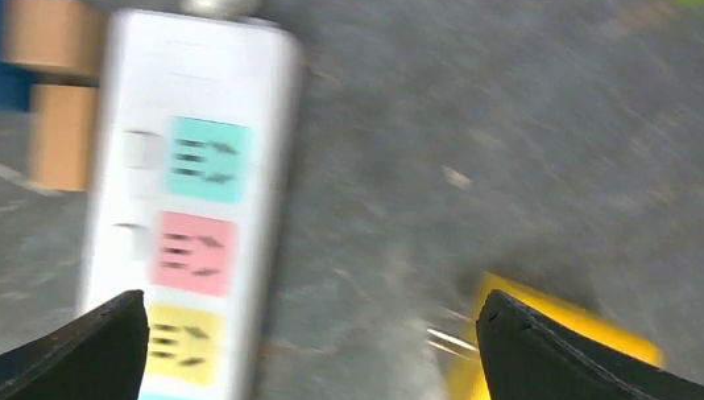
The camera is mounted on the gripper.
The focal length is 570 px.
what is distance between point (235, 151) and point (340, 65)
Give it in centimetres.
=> 6.9 cm
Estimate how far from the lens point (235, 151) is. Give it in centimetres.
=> 24.7 cm
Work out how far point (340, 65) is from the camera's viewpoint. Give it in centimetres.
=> 27.7 cm
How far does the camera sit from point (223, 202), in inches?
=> 9.8 in
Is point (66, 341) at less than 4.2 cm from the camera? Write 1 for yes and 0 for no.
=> 0
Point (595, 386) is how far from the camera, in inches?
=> 3.5 in
